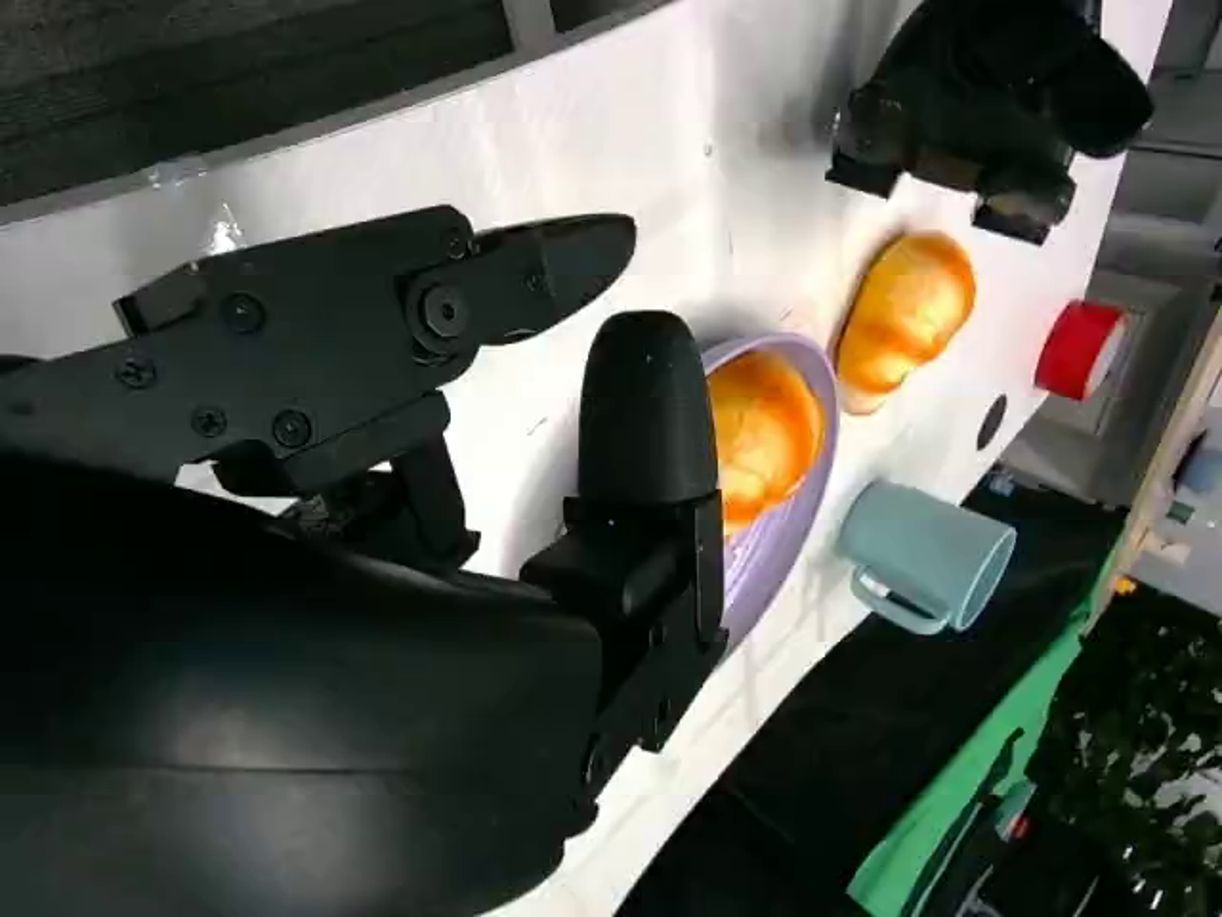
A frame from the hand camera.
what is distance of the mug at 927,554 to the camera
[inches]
approx. 19.3in
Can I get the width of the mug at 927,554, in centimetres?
approx. 10.8cm
